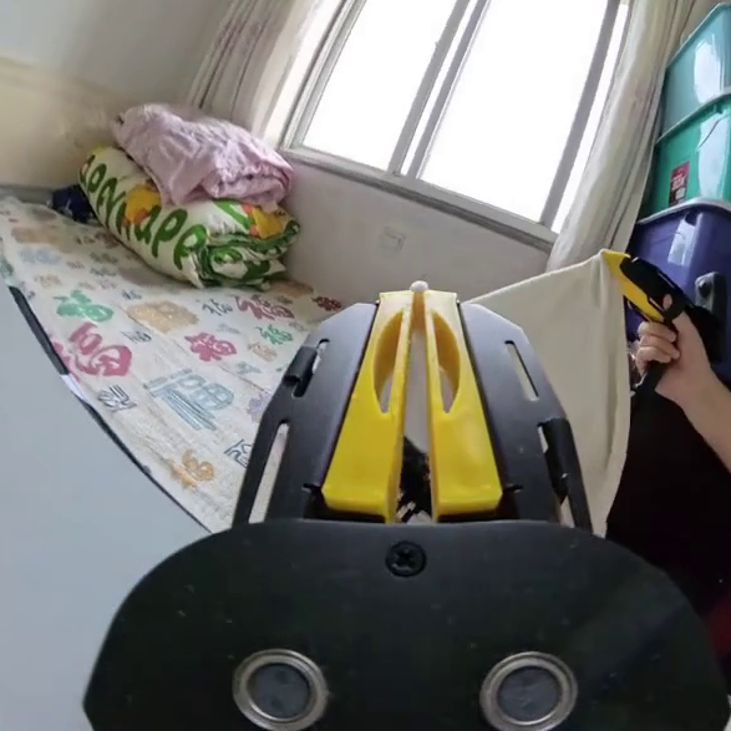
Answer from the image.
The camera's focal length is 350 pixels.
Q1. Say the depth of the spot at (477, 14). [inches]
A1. Approximately 55.6 in.

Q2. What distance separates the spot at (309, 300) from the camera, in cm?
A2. Approximately 194.7 cm.

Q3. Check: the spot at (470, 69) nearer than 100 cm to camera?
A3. No.

